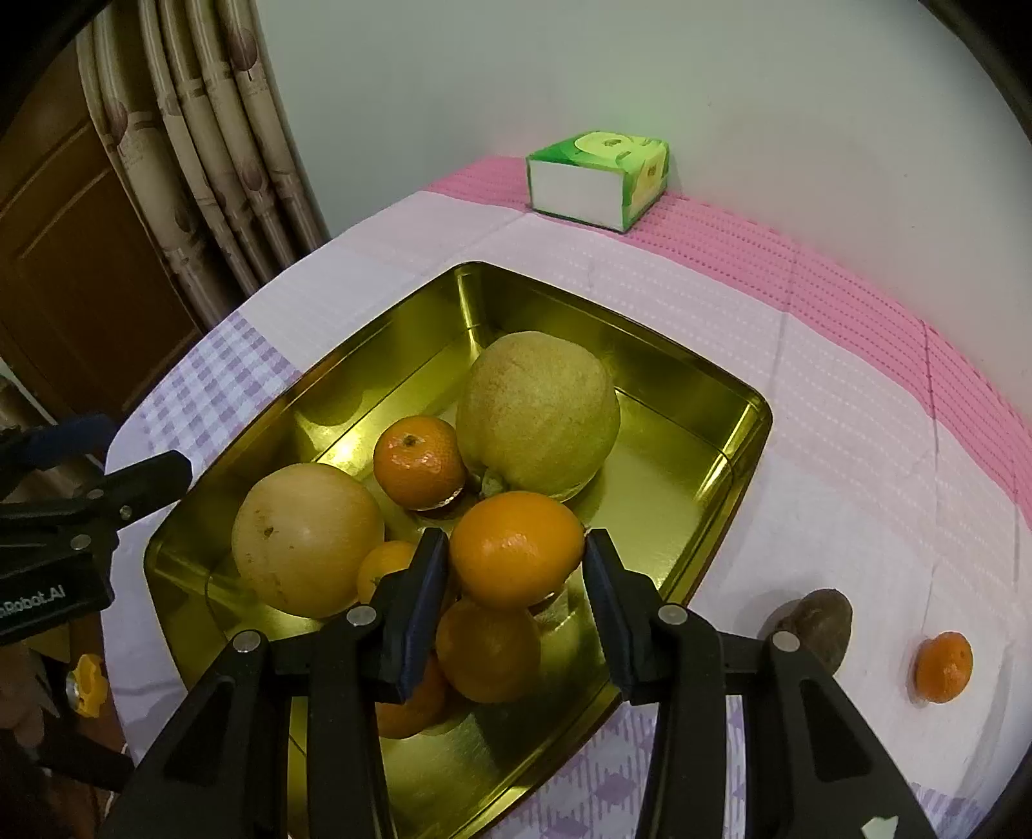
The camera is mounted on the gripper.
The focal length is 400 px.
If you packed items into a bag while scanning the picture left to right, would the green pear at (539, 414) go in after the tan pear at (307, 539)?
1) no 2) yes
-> 2) yes
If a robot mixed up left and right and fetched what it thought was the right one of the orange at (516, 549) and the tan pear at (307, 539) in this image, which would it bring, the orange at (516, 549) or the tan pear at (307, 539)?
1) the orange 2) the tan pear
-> 2) the tan pear
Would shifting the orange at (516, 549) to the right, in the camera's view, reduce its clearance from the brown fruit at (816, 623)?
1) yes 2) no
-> 1) yes
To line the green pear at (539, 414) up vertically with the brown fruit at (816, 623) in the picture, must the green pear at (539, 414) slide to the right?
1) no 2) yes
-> 2) yes
